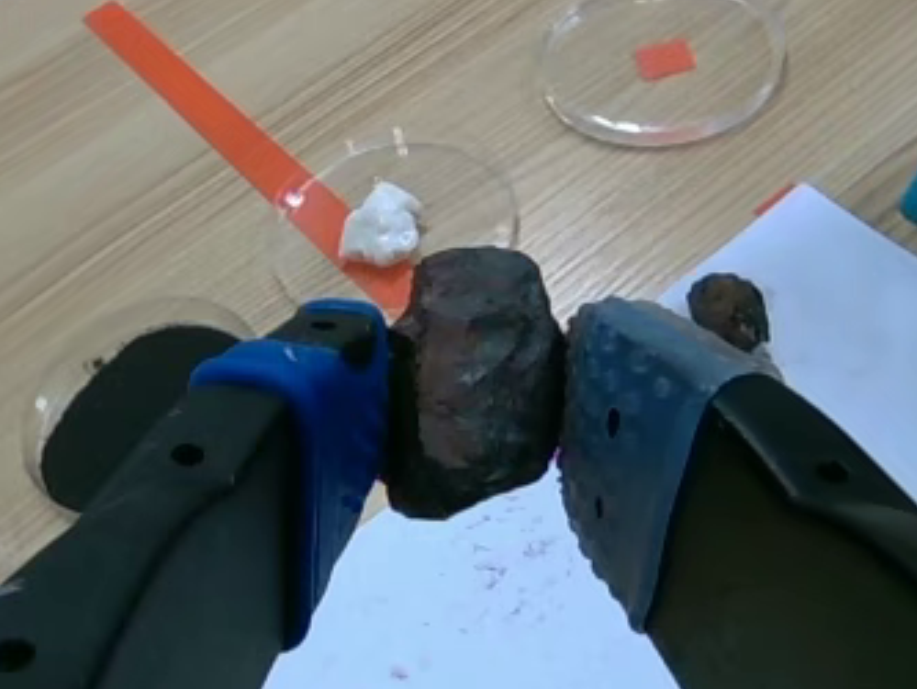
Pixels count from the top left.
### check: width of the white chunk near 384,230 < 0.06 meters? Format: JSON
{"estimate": true}

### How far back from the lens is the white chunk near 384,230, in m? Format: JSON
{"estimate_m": 0.382}

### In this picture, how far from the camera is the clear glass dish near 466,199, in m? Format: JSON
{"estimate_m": 0.400}

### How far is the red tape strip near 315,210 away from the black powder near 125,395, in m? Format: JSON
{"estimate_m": 0.101}

